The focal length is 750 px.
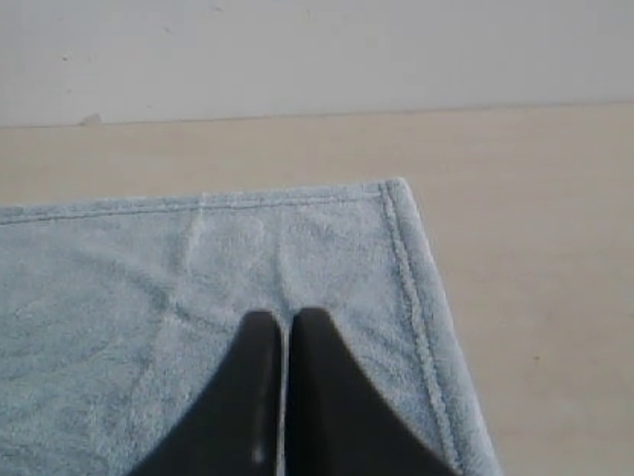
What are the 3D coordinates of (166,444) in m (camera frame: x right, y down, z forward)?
(-0.016, 0.021, 0.080)

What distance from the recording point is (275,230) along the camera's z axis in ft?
1.719

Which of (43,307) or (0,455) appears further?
(43,307)

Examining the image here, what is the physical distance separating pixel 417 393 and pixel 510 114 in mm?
360

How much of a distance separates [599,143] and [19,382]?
1.536 feet

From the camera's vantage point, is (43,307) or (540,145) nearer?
(43,307)

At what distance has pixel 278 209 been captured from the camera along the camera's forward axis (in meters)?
0.547

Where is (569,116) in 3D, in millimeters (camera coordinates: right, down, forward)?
(222, -108, 665)

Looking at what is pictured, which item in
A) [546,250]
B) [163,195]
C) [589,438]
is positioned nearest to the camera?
[589,438]

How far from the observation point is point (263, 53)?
65.7cm

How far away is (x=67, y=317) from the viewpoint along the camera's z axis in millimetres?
453

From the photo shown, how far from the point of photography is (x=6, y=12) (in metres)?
0.636

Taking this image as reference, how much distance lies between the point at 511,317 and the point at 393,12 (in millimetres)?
308

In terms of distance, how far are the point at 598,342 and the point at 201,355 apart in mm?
216

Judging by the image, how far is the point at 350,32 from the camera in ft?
2.110

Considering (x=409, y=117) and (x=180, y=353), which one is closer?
(x=180, y=353)

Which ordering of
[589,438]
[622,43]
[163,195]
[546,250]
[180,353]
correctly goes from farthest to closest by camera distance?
[622,43]
[163,195]
[546,250]
[180,353]
[589,438]

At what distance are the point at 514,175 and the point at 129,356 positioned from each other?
32.1 cm

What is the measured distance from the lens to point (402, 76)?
0.668 m

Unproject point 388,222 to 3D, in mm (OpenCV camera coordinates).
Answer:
(50, -11, 525)

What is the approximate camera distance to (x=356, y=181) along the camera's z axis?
1.904 ft

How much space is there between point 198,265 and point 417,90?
292mm

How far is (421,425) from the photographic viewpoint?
376 millimetres
